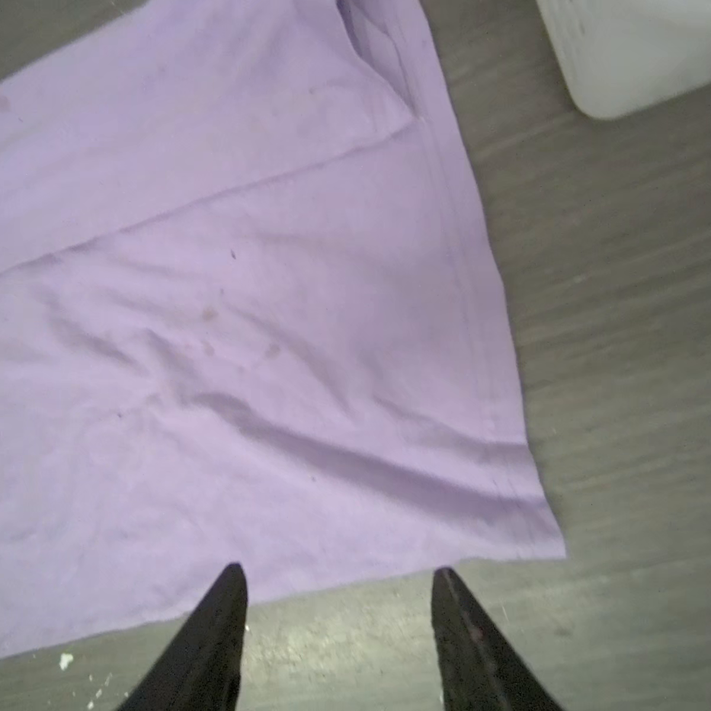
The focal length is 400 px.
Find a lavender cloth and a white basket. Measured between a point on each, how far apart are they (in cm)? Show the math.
Lavender cloth: pixel (176, 359), depth: about 23.3 cm
White basket: pixel (639, 50), depth: about 12.8 cm
Gap across the image: about 21.4 cm
Depth gap = 23.3 - 12.8 = 10.5 cm
Straight-line distance = sqrt(gap across the image^2 + depth gap^2) = sqrt(21.4^2 + 10.5^2) = 23.8 cm
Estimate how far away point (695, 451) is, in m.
0.171
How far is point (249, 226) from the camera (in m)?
0.226
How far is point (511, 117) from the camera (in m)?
0.196
